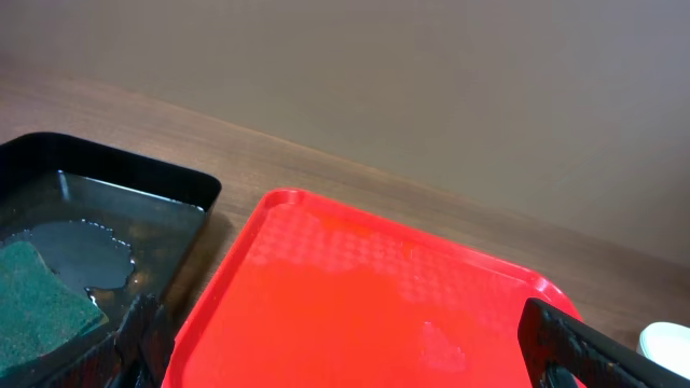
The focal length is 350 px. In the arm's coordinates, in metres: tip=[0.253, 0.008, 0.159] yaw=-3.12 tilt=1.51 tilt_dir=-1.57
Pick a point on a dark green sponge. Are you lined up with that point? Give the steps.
Dark green sponge: pixel (49, 314)
Spot straight below the gripper: below the image
Error right in the image ≈ -0.137 m
Error up in the image ≈ 0.077 m
Image right, in the arm's axes = (cos(yaw), sin(yaw)) = (cos(-3.12), sin(-3.12)) = (-1.000, -0.022)
Image up, in the arm's axes = (-sin(yaw), cos(yaw)) = (0.022, -1.000)
Move = error right × image right + error up × image up = -0.137 × (-1.000, -0.022) + 0.077 × (0.022, -1.000) = (0.139, -0.074) m
Goal = tip + move = (0.253, 0.008) + (0.139, -0.074) = (0.392, -0.066) m
Length of the move = √(0.139² + (-0.074)²) = 0.157 m
Lined up (within 0.02 m)? 0.157 ≥ 0.02, so no
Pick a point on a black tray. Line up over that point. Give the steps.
Black tray: pixel (78, 182)
Spot straight below the gripper: below the image
Error right in the image ≈ -0.226 m
Error up in the image ≈ 0.242 m
Image right, in the arm's axes = (cos(yaw), sin(yaw)) = (cos(-3.12), sin(-3.12)) = (-1.000, -0.022)
Image up, in the arm's axes = (-sin(yaw), cos(yaw)) = (0.022, -1.000)
Move = error right × image right + error up × image up = -0.226 × (-1.000, -0.022) + 0.242 × (0.022, -1.000) = (0.231, -0.237) m
Goal = tip + move = (0.253, 0.008) + (0.231, -0.237) = (0.484, -0.229) m
Length of the move = √(0.231² + (-0.237)²) = 0.331 m
Lined up before the move (within 0.02 m)? 0.331 ≥ 0.02, so no
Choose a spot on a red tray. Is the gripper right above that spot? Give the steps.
Red tray: pixel (350, 302)
Spot straight below the gripper: below the image
Error right in the image ≈ 0.065 m
Error up in the image ≈ 0.177 m
Image right, in the arm's axes = (cos(yaw), sin(yaw)) = (cos(-3.12), sin(-3.12)) = (-1.000, -0.022)
Image up, in the arm's axes = (-sin(yaw), cos(yaw)) = (0.022, -1.000)
Move = error right × image right + error up × image up = 0.065 × (-1.000, -0.022) + 0.177 × (0.022, -1.000) = (-0.061, -0.178) m
Goal = tip + move = (0.253, 0.008) + (-0.061, -0.178) = (0.192, -0.170) m
Length of the move = √((-0.061)² + (-0.178)²) = 0.188 m
Lined up (within 0.02 m)? 0.188 ≥ 0.02, so no
